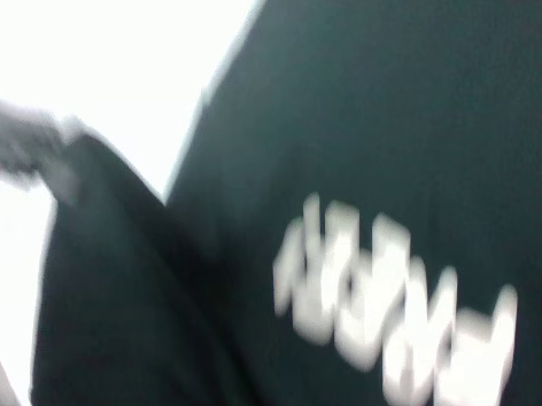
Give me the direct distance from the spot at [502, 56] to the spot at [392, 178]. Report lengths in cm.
8.1 cm.
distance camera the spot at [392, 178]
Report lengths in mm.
366 mm.
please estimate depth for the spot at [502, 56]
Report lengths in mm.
343 mm.
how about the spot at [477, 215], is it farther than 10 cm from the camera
Yes.
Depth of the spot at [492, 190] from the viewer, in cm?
32.2 cm.
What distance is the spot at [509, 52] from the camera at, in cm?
34.2 cm.
